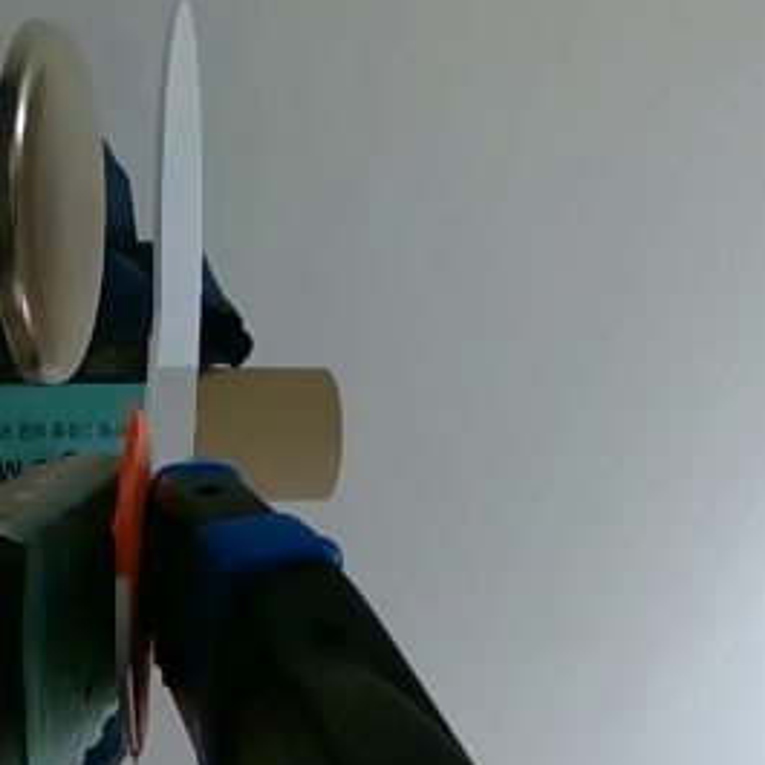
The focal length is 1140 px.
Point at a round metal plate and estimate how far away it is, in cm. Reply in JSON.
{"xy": [47, 134], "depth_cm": 14.6}
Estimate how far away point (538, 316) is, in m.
1.159
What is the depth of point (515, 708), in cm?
161.9
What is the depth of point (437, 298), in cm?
115.1
